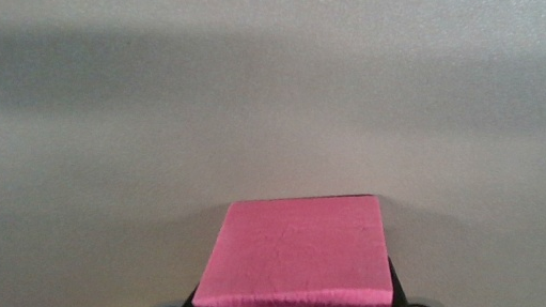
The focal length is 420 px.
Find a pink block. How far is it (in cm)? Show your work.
Location: (293, 298)
Endpoints: (199, 286), (391, 286)
Apparent size = 391 - 199 = 192 px
Real size ≈ 5.4 cm
Depth = focal length · real size / apparent size = 420 · 5.4 / 192 = 11.8 cm
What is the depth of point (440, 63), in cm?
15.7
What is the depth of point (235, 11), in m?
0.150
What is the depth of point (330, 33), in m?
0.153
